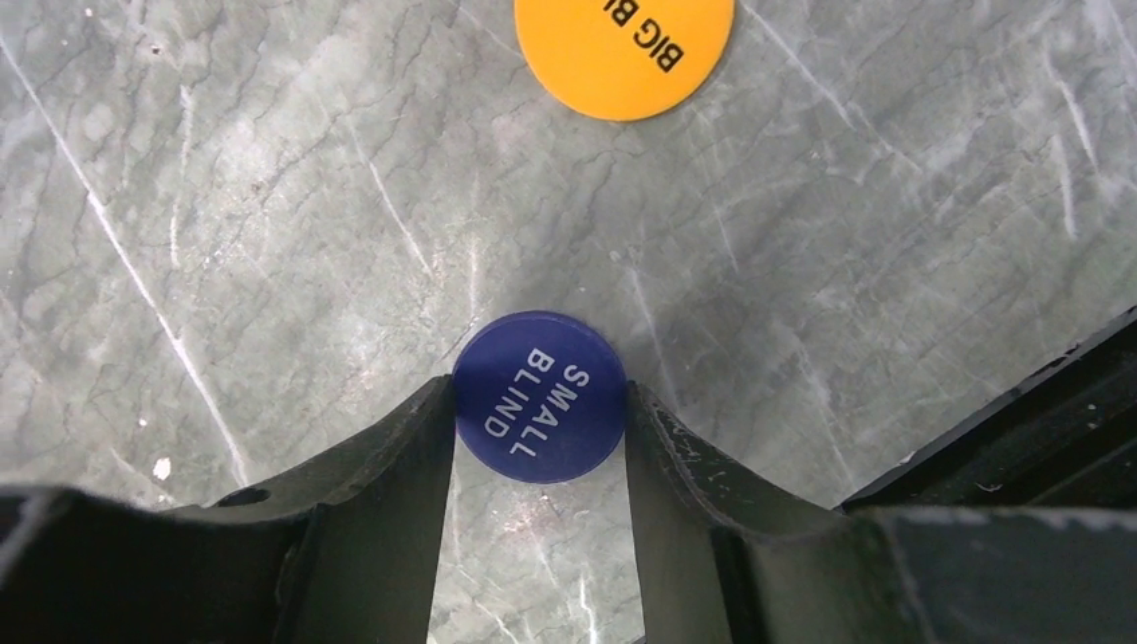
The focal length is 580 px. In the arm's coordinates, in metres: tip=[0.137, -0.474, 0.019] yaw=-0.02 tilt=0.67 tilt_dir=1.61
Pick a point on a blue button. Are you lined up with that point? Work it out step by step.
Blue button: pixel (541, 395)
Spot straight below the gripper: (543, 393)
Offset right in the picture ≈ 0.000 m
Offset up in the picture ≈ 0.002 m
Picture right, in the arm's axes = (cos(yaw), sin(yaw)) = (cos(-0.02), sin(-0.02)) = (1.000, -0.020)
Picture up, in the arm's axes = (-sin(yaw), cos(yaw)) = (0.020, 1.000)
Move = offset right × picture right + offset up × picture up = 0.000 × (1.000, -0.020) + 0.002 × (0.020, 1.000) = (0.000, 0.002) m
Goal = tip + move = (0.137, -0.474) + (0.000, 0.002) = (0.137, -0.472) m
Distance to move = √(0.000² + 0.002²) = 0.002 m
Lined up (within 0.02 m)? 0.002 < 0.02, so yes
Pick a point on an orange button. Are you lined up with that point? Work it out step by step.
Orange button: pixel (625, 55)
Spot straight below the gripper: (543, 393)
Offset right in the picture ≈ 0.018 m
Offset up in the picture ≈ 0.080 m
Picture right, in the arm's axes = (cos(yaw), sin(yaw)) = (cos(-0.02), sin(-0.02)) = (1.000, -0.020)
Picture up, in the arm's axes = (-sin(yaw), cos(yaw)) = (0.020, 1.000)
Move = offset right × picture right + offset up × picture up = 0.018 × (1.000, -0.020) + 0.080 × (0.020, 1.000) = (0.020, 0.080) m
Goal = tip + move = (0.137, -0.474) + (0.020, 0.080) = (0.157, -0.394) m
Distance to move = √(0.020² + 0.080²) = 0.082 m
Lined up (within 0.02 m)? 0.082 ≥ 0.02, so no
